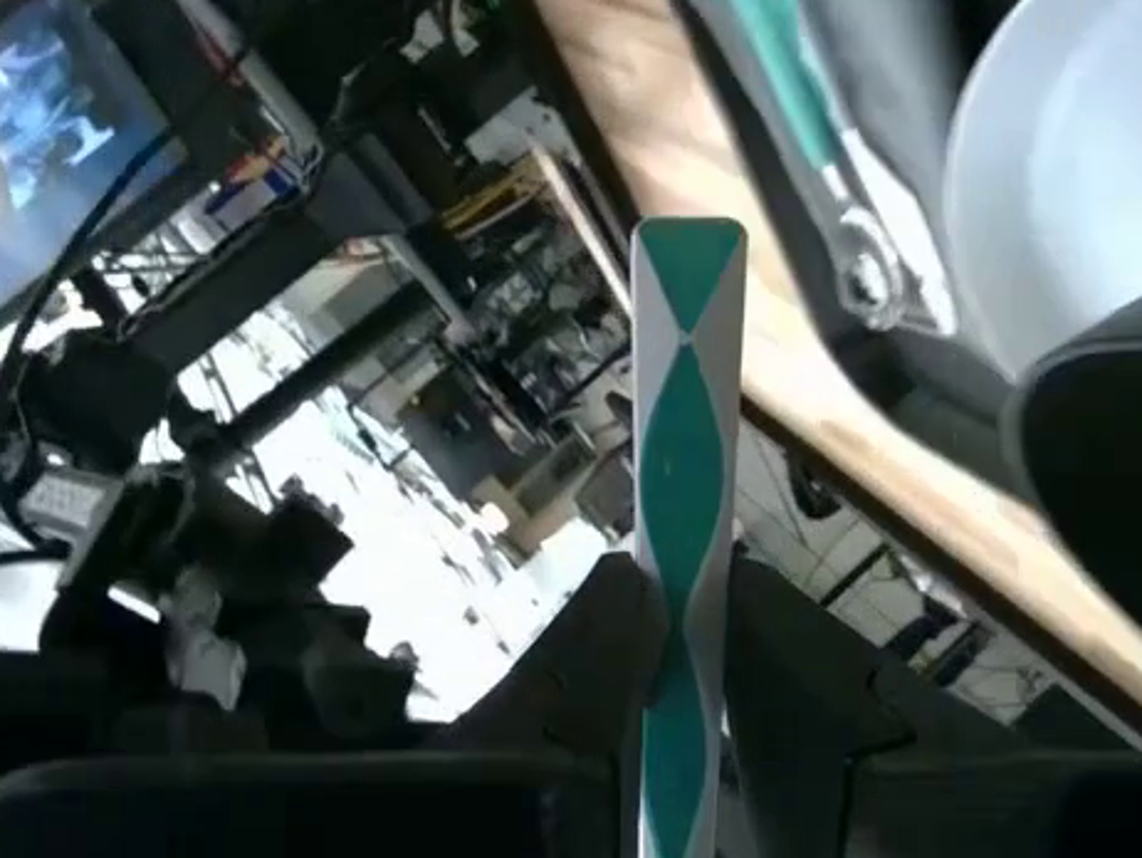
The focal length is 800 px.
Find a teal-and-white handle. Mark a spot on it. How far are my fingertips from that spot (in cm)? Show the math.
Where the fingertips would meet: pixel (682, 589), depth ≈ 11.0 cm
Teal-and-white handle: pixel (685, 265), depth ≈ 9.2 cm
Ahead = object depth - fingertip depth = 9.2 - 11.0 = -1.8 cm
Right of the fingertips ≈ -0.1 cm
Down from the fingertips ≈ -4.0 cm
Straight-line distance = √(ahead² + right² + down²) = √((-1.8)² + (-0.1)² + (-4.0)²) = 4.4 cm
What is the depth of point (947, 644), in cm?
376.9
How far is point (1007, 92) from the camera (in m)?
0.215
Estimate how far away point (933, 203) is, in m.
0.297
